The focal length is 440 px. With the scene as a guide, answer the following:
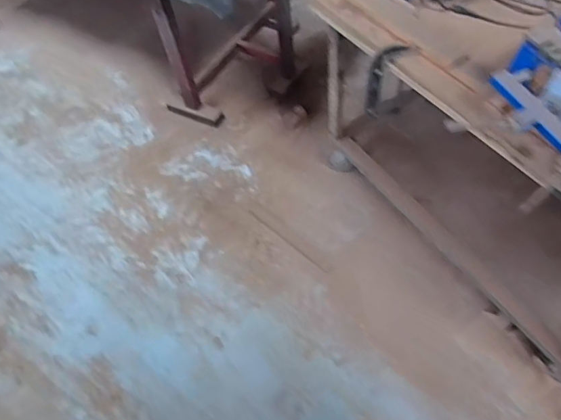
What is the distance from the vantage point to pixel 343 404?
1365 millimetres

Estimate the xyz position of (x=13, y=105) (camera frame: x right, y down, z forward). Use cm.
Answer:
(-116.2, -47.2, 219.9)

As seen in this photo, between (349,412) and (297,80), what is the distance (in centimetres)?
143.4

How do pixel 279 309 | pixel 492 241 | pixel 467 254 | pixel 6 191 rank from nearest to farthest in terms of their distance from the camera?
pixel 467 254, pixel 279 309, pixel 492 241, pixel 6 191

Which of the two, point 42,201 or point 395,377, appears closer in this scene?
point 395,377

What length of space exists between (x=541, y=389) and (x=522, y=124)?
3.110 ft

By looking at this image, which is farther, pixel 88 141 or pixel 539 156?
pixel 88 141

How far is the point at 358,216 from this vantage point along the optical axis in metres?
1.746

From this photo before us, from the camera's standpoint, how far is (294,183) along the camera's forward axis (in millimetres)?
1805

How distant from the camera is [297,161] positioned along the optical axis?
183.0 cm

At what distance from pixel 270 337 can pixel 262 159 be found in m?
0.752

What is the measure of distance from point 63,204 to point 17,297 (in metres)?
0.373

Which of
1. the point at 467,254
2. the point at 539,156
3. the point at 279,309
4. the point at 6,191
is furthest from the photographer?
the point at 6,191

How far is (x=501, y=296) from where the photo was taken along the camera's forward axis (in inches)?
50.15

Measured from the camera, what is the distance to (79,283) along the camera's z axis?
1679 millimetres

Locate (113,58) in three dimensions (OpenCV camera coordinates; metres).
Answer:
(-0.783, -0.737, 2.296)

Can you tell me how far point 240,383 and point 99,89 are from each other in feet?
4.941

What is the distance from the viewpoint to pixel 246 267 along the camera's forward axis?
1637 millimetres

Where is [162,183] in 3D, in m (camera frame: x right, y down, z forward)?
(-0.454, -0.107, 1.870)

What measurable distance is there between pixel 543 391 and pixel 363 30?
1226mm

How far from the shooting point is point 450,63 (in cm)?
103.1

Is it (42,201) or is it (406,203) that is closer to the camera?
(406,203)

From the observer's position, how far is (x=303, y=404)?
138.4cm
